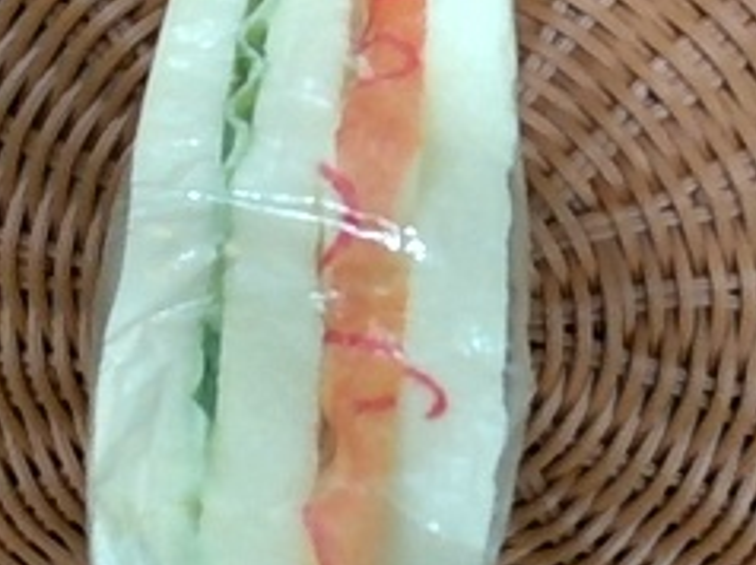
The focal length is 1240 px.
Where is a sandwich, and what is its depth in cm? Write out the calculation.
Location: (312, 315)
Edge pixels: (95, 409), (523, 420)
Apparent size = sqrt((523 - 95)^2 + (420 - 409)^2) = 428 px
Physical size ≈ 5.0 cm
Depth = focal length * physical size / apparent size = 1240 * 5.0 / 428 = 14.5 cm
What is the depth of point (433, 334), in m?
0.143
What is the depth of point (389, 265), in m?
0.145
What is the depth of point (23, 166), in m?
0.223
